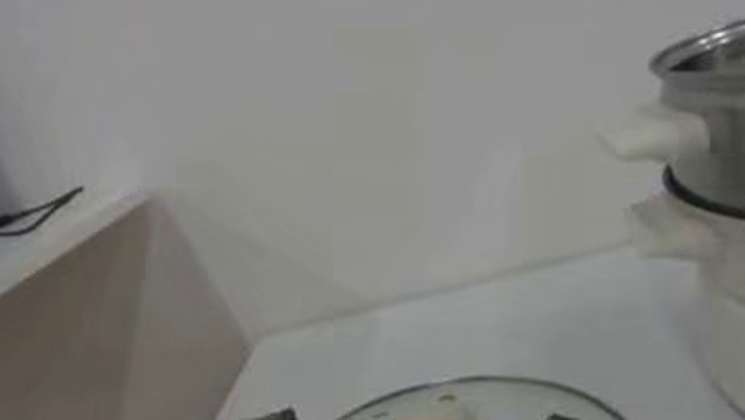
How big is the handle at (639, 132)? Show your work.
True span ≈ 6.1 cm
Edges: (598, 132), (708, 132)
Span in the image = 708 − 598 = 110 px
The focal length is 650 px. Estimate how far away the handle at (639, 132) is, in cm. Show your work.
Depth = focal length × true span / span in the image = 650 × 6.1 / 110 = 36.0 cm
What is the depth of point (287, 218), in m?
0.710
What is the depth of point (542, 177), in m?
0.670
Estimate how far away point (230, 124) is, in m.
0.678
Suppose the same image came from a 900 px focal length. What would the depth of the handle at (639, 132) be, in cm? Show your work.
Depth = focal length × true span / span in the image = 900 × 6.1 / 110 = 49.9 cm
